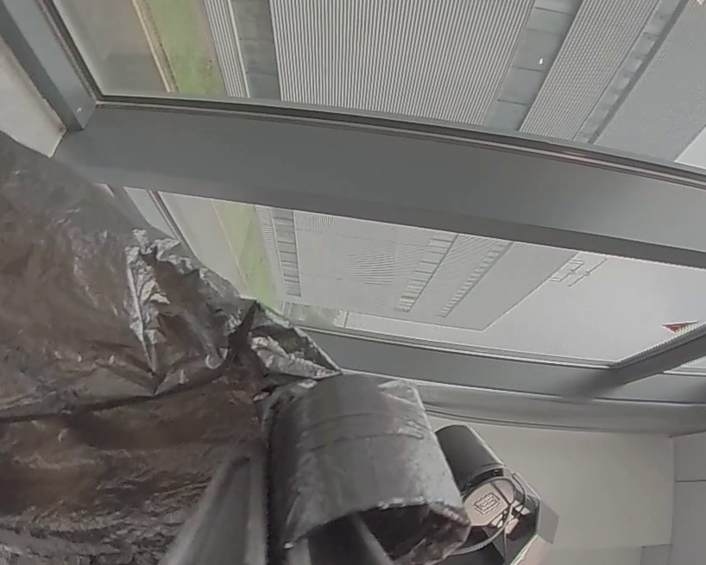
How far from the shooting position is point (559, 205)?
72.6 centimetres

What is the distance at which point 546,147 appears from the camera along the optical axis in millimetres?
740

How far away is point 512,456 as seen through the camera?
2325mm

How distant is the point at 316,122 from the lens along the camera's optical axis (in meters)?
0.699

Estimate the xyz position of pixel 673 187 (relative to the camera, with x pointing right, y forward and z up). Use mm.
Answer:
(616, 763, 157)

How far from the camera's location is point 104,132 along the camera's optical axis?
0.665m

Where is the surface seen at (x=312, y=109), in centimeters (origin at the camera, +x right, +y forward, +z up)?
(-6.2, 70.3, 28.4)

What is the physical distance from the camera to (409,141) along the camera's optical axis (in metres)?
0.707

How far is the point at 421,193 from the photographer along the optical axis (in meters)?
0.693

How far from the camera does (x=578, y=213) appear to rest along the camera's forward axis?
0.729m

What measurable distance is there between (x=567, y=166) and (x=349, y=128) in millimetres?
389

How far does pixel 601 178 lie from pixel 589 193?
0.045 meters

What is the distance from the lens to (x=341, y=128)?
701mm

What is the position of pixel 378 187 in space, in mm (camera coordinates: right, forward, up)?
(42, 684, 144)
